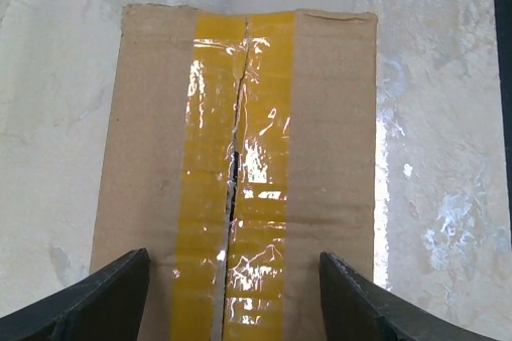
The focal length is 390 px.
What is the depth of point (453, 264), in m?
0.277
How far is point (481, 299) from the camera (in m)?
0.272
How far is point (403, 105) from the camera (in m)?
0.299
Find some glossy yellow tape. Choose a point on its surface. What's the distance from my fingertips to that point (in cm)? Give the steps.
Where the fingertips would meet: pixel (232, 262), depth ≈ 14.8 cm
Glossy yellow tape: pixel (220, 50), depth ≈ 16.4 cm
Forward = object depth - fingertip depth = 16.4 - 14.8 = 1.6 cm
Right of the fingertips ≈ -0.6 cm
Down from the fingertips ≈ -8.6 cm
Total distance = √(forward² + right² + down²) = √(1.6² + (-0.6)² + (-8.6)²) = 8.8 cm
